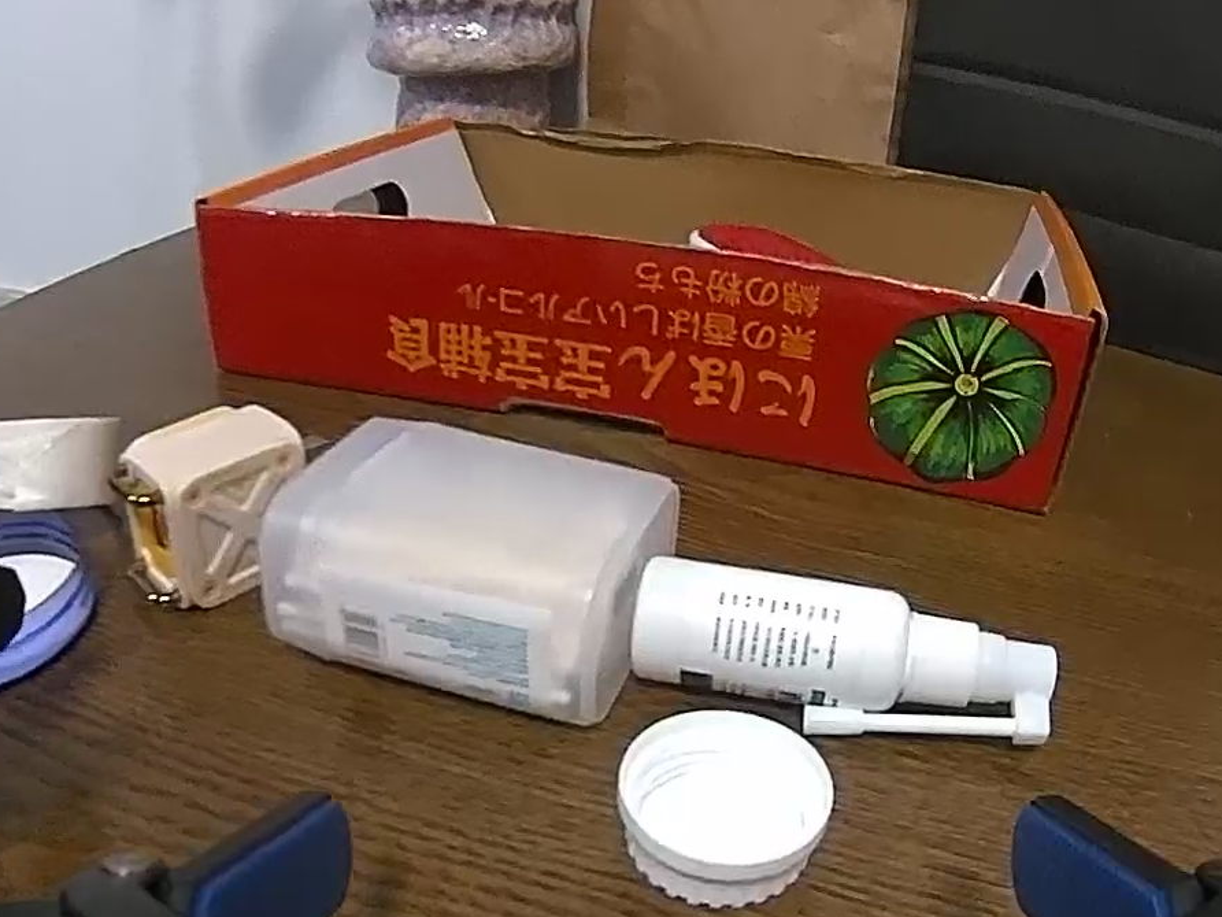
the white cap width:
41 mm
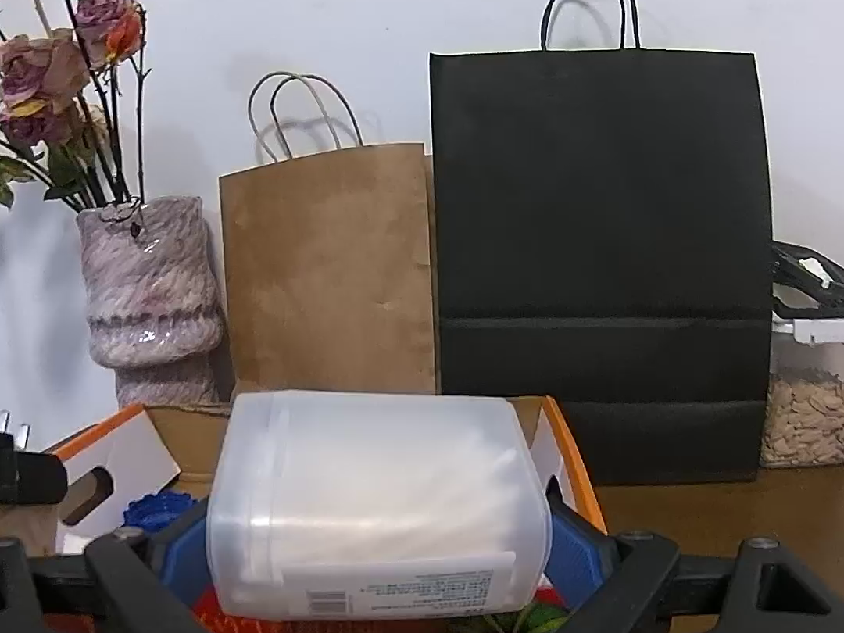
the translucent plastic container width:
75 mm
